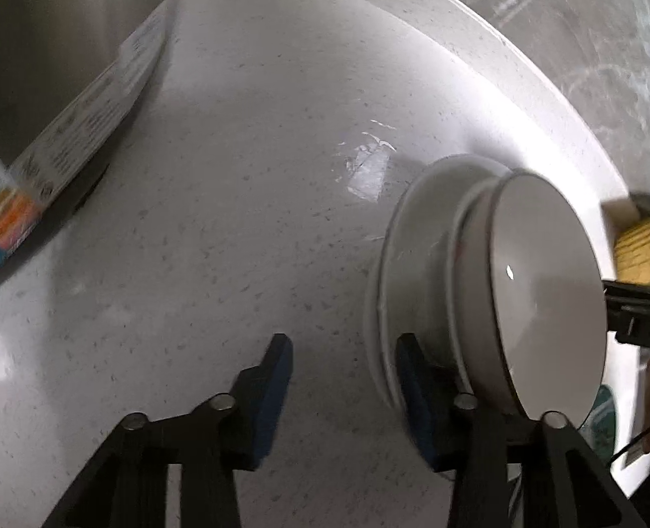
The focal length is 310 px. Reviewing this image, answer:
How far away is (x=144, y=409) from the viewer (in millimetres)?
105

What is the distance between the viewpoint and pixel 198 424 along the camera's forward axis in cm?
6.7

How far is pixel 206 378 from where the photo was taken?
4.59 inches

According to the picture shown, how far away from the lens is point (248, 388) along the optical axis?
8.2 centimetres

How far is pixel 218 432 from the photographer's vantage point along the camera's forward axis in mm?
64

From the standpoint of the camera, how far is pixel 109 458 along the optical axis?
51mm

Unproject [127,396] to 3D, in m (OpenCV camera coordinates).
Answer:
(-0.085, 0.055, 0.104)

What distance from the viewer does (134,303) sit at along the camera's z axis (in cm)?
11.2

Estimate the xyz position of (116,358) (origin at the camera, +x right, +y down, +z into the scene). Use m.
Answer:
(-0.089, 0.039, 0.106)

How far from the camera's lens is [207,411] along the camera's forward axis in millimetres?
72

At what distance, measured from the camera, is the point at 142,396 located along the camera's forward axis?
0.106 m

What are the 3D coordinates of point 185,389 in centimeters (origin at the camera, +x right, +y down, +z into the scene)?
(-5.9, 5.1, 11.3)
